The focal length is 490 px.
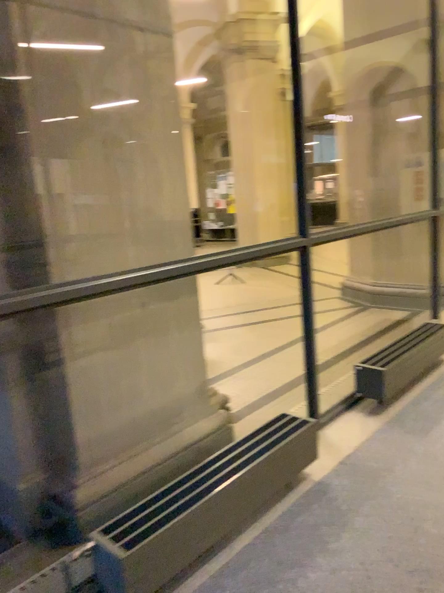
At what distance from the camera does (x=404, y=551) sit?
6.21 feet

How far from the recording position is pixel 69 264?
85.0 inches

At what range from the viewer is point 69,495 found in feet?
7.12

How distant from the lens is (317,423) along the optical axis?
297cm

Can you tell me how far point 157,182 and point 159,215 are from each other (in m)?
0.16

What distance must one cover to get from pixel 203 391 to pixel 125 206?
1240mm

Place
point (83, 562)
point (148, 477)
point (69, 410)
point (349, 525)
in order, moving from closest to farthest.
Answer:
point (83, 562) → point (349, 525) → point (69, 410) → point (148, 477)

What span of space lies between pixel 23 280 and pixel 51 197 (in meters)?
0.37

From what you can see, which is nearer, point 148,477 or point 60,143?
point 60,143

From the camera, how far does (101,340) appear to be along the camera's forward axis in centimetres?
232

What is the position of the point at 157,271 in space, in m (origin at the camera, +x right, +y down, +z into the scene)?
(-0.26, -0.08, 2.01)

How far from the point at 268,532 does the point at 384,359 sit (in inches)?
64.5

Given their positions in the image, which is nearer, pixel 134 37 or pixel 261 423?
pixel 134 37

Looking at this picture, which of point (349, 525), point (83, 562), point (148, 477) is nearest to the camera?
point (83, 562)

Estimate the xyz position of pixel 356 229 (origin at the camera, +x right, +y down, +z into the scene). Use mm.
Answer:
(882, -395, 3203)

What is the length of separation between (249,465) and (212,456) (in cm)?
18

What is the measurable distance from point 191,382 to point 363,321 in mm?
2687

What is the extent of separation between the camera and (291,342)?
4.72 meters

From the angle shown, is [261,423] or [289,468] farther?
[261,423]

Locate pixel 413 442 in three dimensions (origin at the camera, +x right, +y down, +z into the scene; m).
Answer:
(1.05, 0.83, 2.67)

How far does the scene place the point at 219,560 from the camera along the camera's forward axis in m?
1.93

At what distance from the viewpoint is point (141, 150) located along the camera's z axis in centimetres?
242

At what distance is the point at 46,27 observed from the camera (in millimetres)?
2004
